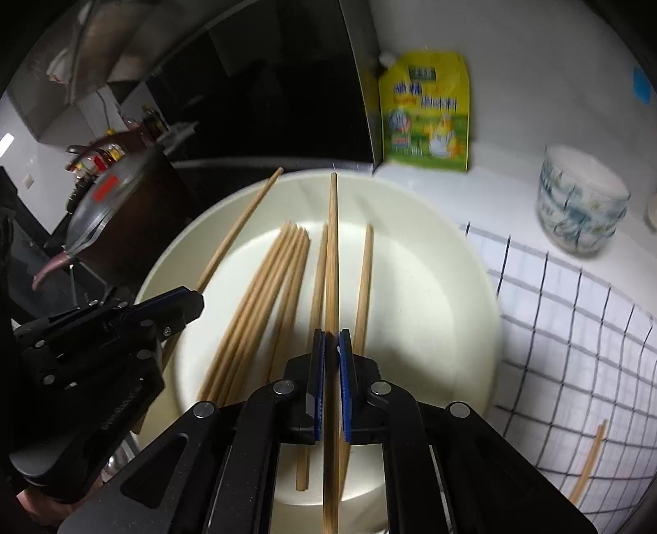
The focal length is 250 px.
Distance of the point at (116, 259) from the lens?
Answer:
20.4 centimeters
In this picture, how far from the camera is the point at (332, 225)?
Answer:
16.7 centimeters
does the point at (347, 151) sit further than 60 centimeters away from the lens
(yes/no)
Answer:
no
Tell me the distance between the point at (332, 225) and the point at (172, 312).
Answer:
11.5 centimeters
distance the point at (153, 357) and the point at (186, 101)
Answer:
55.2 centimeters
